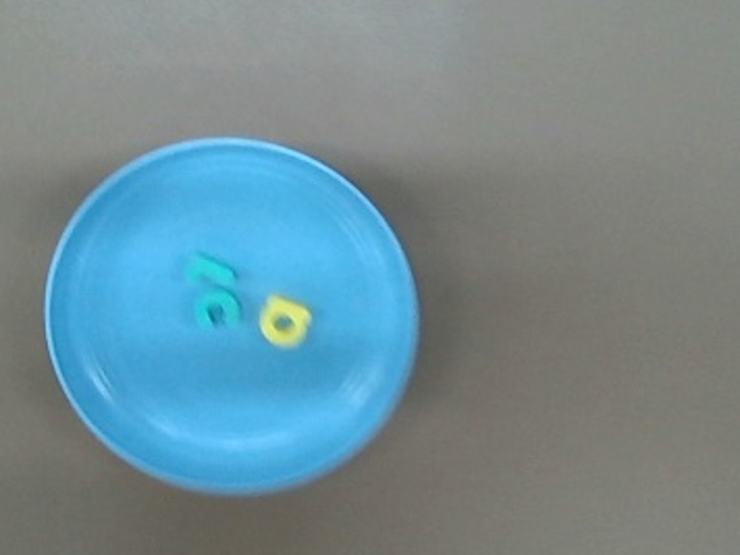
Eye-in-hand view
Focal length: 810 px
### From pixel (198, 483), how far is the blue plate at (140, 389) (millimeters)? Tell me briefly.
Straight-line distance, pixel (198, 483) to the blue plate at (140, 389): 63 mm.

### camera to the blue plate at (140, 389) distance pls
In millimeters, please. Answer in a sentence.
Seen from the camera, the blue plate at (140, 389) lies at a depth of 445 mm.

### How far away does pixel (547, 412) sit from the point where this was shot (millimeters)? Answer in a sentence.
Relative to the camera, pixel (547, 412) sits at a depth of 486 mm.

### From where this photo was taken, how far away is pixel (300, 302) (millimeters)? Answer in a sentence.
Judging by eye, pixel (300, 302) is 445 mm from the camera.

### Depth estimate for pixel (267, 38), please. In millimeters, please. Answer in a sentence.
From where the picture was taken, pixel (267, 38) is about 413 mm away.

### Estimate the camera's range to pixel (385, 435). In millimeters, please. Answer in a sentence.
Measured from the camera, pixel (385, 435) is 479 mm away.

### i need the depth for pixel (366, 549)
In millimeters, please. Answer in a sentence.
The z-distance from the camera to pixel (366, 549) is 498 mm.

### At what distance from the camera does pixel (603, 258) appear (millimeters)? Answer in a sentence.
Pixel (603, 258) has a depth from the camera of 464 mm.

